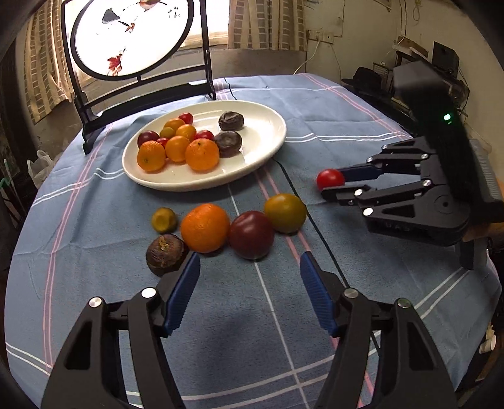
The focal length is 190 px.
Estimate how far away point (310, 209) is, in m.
0.209
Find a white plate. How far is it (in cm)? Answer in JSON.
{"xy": [263, 132], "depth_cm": 29.5}
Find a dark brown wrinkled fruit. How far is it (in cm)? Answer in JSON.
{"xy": [165, 254], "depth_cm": 15.2}
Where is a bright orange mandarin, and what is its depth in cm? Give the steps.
Position in the image: (205, 226)
Endpoints: (186, 243), (226, 213)
Apparent size = sqrt((226 - 186)**2 + (243 - 213)**2) = 50 px
Actual size ~ 4.4 cm
Depth = focal length * actual size / apparent size = 190 * 4.4 / 50 = 16.7 cm
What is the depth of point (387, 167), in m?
0.156
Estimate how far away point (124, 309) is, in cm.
6.5
